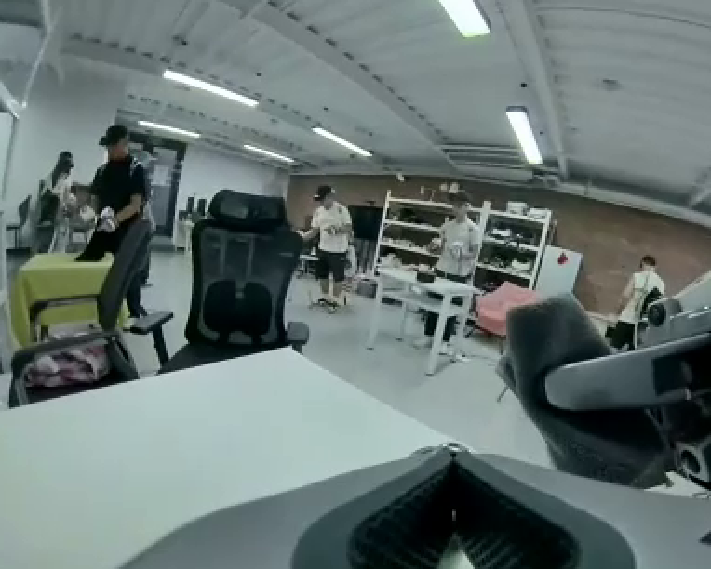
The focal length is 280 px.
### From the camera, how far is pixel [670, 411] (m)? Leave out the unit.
0.085

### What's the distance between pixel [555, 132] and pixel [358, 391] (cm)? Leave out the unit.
344.4

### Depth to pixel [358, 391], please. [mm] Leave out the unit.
498

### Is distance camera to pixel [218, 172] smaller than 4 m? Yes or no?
No.

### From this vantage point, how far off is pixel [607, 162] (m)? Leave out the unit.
2.722

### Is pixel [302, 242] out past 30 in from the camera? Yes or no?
Yes.

